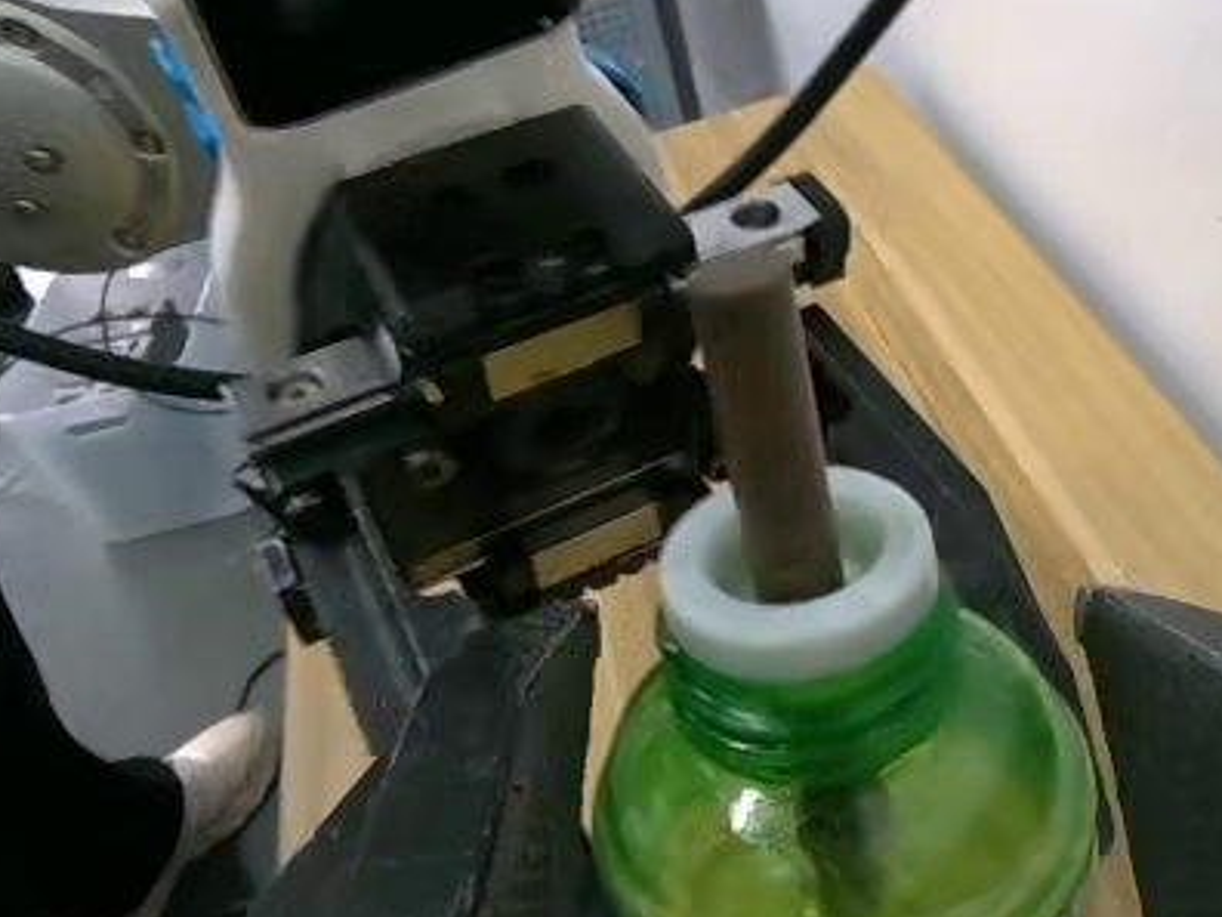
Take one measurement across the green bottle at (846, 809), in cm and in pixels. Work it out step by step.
Real span ≈ 4.1 cm
Endpoints: (621, 916), (1062, 709)
Span in the image = √((1062 − 621)² + (916 − 709)²) = 487 px
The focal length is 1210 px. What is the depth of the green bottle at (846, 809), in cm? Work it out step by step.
Depth = focal length × real span / span in the image = 1210 × 4.1 / 487 = 10.2 cm
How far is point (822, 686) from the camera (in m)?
0.09
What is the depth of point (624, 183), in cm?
13.5
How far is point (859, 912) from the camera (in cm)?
9.4
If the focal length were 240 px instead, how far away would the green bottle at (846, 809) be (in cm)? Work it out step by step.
Depth = focal length × real span / span in the image = 240 × 4.1 / 487 = 2.0 cm
